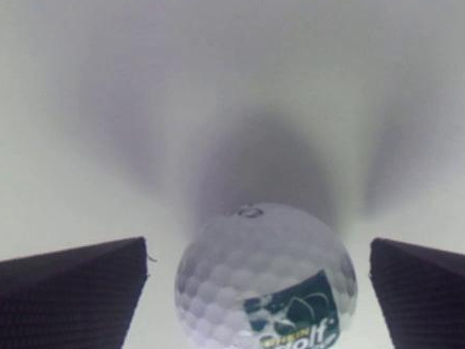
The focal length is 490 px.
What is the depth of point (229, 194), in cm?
13.4
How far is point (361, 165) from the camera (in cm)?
13.1
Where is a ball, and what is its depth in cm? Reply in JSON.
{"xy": [264, 293], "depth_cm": 9.1}
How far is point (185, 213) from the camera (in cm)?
13.5
